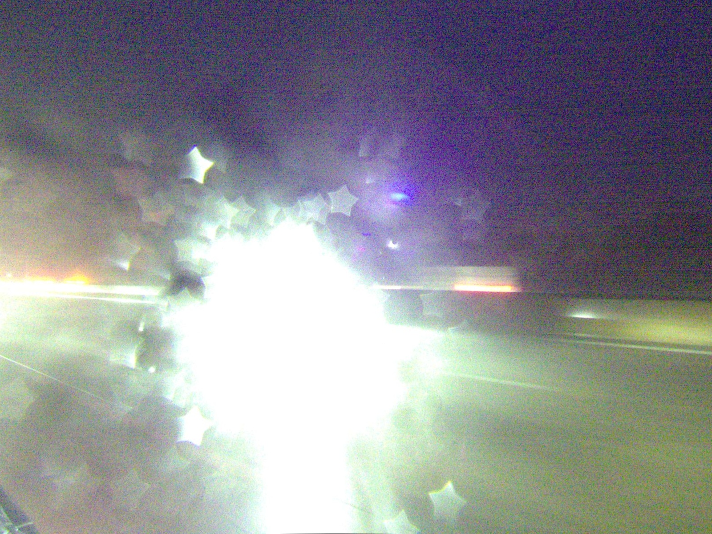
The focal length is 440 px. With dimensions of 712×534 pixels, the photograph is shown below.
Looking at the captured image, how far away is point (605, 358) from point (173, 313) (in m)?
6.86

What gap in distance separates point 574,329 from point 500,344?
1638mm

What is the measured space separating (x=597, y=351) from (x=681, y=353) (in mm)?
1277

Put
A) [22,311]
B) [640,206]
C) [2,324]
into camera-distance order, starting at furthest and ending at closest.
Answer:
[640,206], [22,311], [2,324]

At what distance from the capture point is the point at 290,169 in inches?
108

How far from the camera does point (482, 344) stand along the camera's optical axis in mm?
10721

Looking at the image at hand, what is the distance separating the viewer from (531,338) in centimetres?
990

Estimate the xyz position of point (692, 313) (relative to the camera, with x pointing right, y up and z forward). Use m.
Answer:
(6.26, -0.83, 8.52)

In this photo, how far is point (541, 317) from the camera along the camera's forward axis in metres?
10.1

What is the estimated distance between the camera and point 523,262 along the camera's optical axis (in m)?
19.4

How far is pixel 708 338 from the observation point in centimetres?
824

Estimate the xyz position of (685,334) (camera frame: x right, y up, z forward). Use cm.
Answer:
(612, -122, 849)

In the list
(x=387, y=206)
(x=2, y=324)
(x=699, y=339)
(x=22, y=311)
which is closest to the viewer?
(x=699, y=339)

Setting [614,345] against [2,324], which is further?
[2,324]

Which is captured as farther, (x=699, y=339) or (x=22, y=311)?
(x=22, y=311)

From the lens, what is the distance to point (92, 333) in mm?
11109

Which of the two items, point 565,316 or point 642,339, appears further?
point 565,316

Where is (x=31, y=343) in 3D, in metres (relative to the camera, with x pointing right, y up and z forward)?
(-7.27, -1.67, 9.68)

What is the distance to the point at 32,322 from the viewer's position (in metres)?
14.1

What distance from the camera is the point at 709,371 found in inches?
253

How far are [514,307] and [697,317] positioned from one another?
131 inches

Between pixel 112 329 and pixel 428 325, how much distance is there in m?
8.51

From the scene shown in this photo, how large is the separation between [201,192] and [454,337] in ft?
27.0
